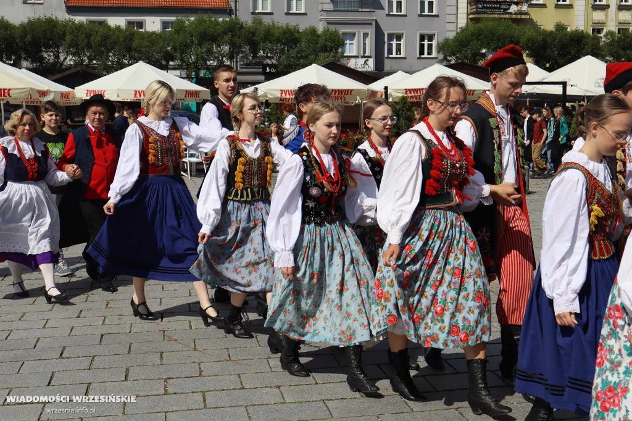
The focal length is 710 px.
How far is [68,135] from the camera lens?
24.1 ft

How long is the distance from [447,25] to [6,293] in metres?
42.4

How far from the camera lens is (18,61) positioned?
126 ft

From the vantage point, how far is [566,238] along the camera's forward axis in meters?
3.18

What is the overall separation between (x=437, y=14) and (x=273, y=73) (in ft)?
40.4

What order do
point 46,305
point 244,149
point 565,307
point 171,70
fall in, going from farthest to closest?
1. point 171,70
2. point 46,305
3. point 244,149
4. point 565,307

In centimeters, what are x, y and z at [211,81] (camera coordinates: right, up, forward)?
(-556, 683, 3756)

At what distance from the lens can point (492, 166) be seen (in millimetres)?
4238

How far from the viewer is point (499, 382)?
4.25m

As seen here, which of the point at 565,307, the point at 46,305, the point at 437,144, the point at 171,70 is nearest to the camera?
the point at 565,307

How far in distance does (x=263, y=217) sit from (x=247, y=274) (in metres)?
0.43

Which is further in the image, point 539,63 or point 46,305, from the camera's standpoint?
point 539,63

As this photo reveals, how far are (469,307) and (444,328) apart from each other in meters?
0.17

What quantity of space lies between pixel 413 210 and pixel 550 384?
1.08m

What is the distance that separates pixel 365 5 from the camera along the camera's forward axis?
4447 cm

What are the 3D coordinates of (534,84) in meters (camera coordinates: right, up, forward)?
(5.39, 3.12, 17.47)

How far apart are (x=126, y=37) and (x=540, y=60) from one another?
77.6 feet

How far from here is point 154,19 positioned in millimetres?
42562

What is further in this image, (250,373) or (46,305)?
(46,305)

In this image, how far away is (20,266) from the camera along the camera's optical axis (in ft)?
21.5

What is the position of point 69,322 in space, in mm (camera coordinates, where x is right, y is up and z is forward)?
(-1965, -893, 5637)

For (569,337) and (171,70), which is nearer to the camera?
(569,337)

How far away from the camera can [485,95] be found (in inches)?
171
